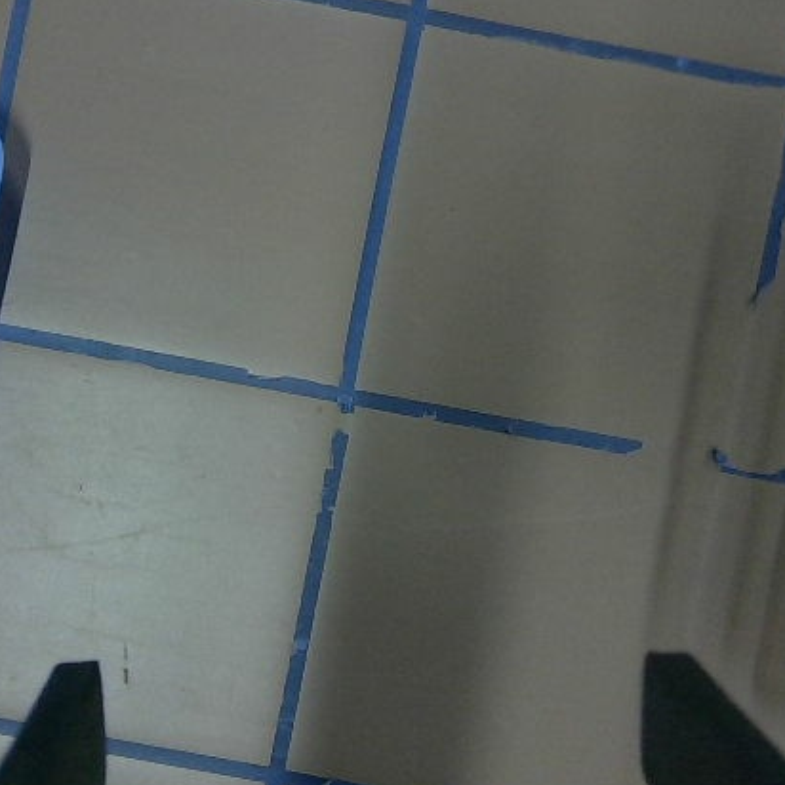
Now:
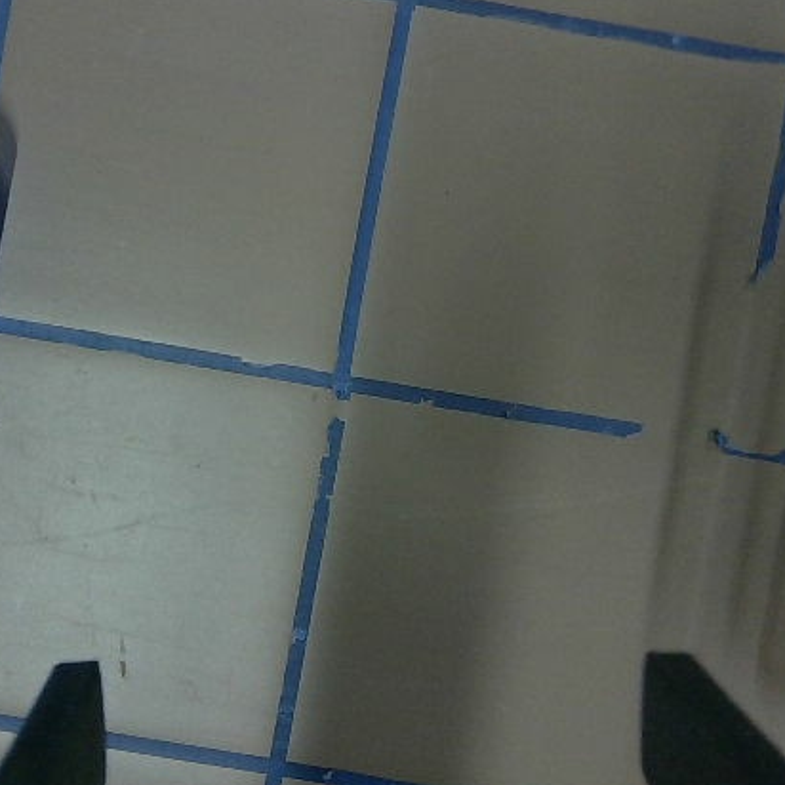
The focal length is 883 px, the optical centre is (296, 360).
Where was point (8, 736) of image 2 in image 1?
[10, 739]
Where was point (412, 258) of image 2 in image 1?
[418, 274]
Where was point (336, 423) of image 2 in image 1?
[339, 436]
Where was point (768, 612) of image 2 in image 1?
[765, 629]
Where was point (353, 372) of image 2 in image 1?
[357, 386]
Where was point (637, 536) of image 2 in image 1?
[636, 552]
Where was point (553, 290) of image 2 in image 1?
[556, 308]
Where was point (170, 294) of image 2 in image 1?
[179, 306]
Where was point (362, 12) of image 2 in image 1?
[373, 31]
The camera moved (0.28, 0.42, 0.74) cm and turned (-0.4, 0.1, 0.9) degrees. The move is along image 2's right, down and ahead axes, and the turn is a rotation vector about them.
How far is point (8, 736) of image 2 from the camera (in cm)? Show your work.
Match in image 1: (10, 739)
Lens distortion: small
Without the rotation = (10, 739) rotated by (0.4, -0.1, -0.9) degrees = (15, 736)
Shift in x = 15 - 8 = 7 px, too small to triangulate
Estimated depth ≈ 54.0 cm
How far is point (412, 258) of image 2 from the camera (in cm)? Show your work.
Match in image 1: (418, 274)
Lens distortion: small
Without the rotation = (418, 274) rotated by (0.4, -0.1, -0.9) degrees = (415, 266)
Shift in y = 266 - 258 = 8 px, too small to triangulate
Estimated depth ≈ 53.8 cm
